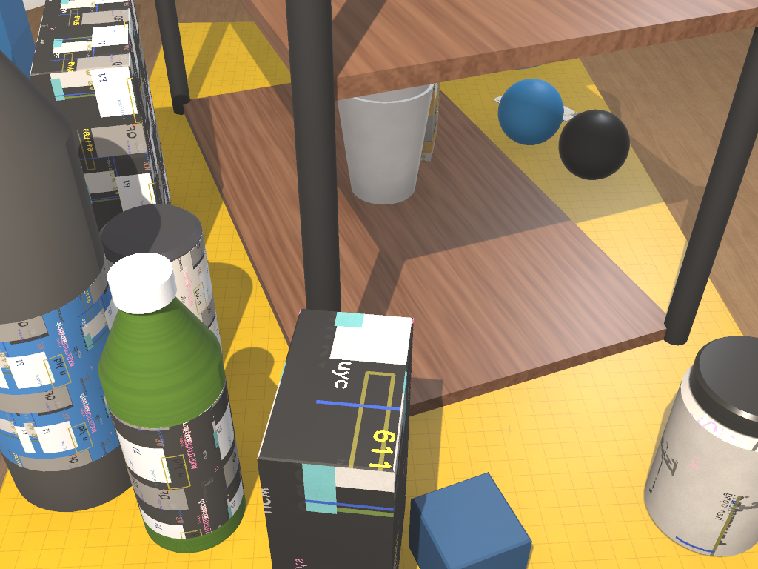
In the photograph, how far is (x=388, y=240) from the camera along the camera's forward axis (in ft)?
2.279

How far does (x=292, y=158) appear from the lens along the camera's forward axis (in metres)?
0.798

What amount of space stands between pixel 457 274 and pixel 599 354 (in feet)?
0.430

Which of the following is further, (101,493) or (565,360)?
(565,360)

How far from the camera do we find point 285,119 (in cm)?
86.0

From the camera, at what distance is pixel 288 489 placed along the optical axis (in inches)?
13.65

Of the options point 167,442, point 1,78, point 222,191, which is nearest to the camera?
point 1,78

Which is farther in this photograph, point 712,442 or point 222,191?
point 222,191

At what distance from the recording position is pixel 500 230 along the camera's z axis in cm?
70.7

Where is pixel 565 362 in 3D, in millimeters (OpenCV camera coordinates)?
(135, 57, 587)

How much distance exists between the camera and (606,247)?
2.321 feet

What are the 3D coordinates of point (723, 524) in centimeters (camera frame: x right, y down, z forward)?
(19.1, 13.3, 45.0)

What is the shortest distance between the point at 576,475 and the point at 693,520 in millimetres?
81

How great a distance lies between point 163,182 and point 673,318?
0.427 m

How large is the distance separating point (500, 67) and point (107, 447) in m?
0.310

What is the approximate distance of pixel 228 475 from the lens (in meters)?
0.456

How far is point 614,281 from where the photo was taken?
0.653 metres

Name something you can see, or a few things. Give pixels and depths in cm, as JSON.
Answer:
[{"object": "cup", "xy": [385, 141], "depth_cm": 68.7}, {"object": "ball", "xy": [594, 144], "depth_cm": 74.7}]
